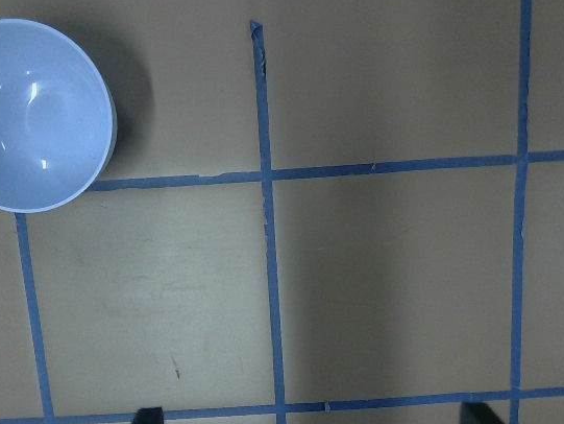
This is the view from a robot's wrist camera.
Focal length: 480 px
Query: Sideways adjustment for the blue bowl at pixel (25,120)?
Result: Left by 0.241 m
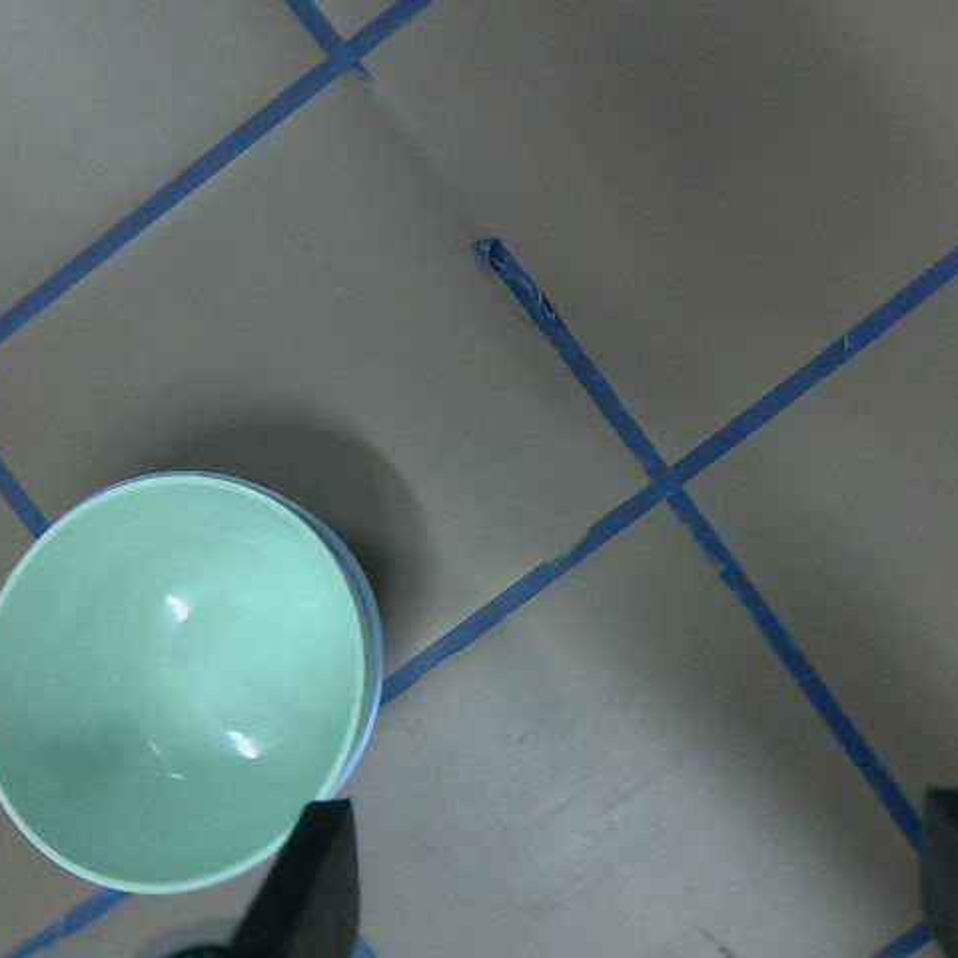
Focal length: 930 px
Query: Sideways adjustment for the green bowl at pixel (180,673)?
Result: Left by 0.184 m
